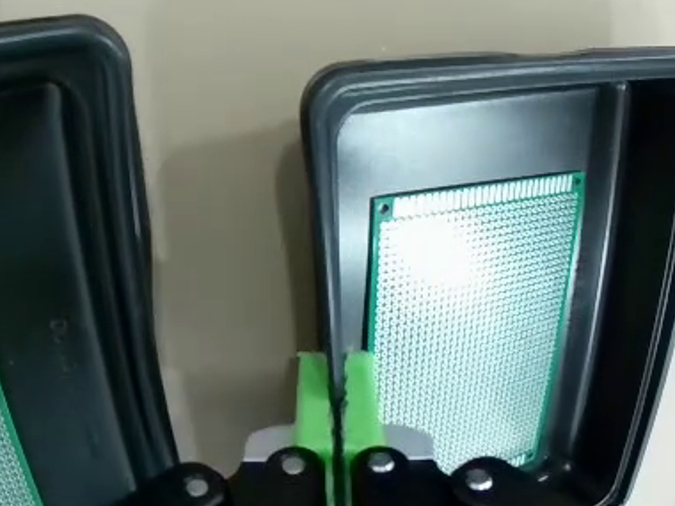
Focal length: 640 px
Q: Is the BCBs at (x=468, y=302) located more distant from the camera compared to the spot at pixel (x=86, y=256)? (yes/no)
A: yes
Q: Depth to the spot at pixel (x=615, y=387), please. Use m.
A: approximately 0.200 m
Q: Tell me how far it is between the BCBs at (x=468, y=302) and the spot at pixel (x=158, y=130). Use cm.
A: approximately 9.4 cm
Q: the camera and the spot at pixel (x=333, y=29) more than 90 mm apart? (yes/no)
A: yes
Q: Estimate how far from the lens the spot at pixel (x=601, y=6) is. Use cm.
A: approximately 18.3 cm
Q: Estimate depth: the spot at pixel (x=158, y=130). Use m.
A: approximately 0.141 m
